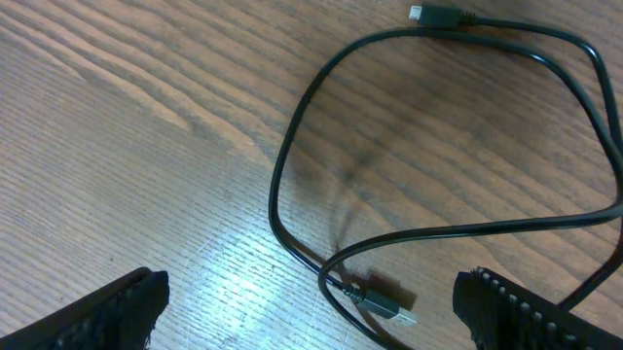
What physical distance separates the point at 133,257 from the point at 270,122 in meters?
0.12

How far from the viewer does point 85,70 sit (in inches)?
7.70

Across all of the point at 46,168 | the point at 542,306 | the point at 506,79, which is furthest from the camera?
the point at 46,168

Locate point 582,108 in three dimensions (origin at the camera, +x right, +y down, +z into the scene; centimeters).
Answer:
(15.1, -3.8, 17.6)

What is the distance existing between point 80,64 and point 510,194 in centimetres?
27.2

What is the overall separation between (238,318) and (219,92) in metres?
0.14

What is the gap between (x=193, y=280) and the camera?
0.20 m

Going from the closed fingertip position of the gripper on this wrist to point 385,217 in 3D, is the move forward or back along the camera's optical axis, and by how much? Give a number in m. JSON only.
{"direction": "forward", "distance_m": 0.092}

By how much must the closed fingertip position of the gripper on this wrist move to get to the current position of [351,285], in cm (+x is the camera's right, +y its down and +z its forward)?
(2.4, 3.3, 9.5)

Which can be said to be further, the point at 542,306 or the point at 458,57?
the point at 458,57

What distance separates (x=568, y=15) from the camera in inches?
6.85

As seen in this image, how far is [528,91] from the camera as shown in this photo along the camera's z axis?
17.7 cm

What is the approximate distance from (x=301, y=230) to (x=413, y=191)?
70 millimetres

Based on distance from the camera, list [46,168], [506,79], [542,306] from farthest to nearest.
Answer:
[46,168] > [506,79] > [542,306]

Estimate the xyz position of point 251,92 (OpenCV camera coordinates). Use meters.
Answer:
(-0.037, -0.049, 0.189)

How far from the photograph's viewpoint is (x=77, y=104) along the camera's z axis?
0.20 m

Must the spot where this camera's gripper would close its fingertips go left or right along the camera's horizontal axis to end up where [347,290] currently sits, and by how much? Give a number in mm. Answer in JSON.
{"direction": "right", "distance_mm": 20}

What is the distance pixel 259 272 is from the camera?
0.637 ft

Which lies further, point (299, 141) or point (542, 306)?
point (299, 141)

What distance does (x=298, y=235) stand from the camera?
191mm

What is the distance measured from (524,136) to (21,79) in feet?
1.01

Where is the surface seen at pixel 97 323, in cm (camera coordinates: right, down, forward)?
(-4.8, 3.3, 6.9)

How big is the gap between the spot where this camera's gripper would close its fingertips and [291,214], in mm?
97

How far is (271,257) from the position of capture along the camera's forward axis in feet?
0.63

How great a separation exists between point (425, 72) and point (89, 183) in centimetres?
21.8

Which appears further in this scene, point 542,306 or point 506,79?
point 506,79

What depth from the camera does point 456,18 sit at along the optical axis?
0.17 m
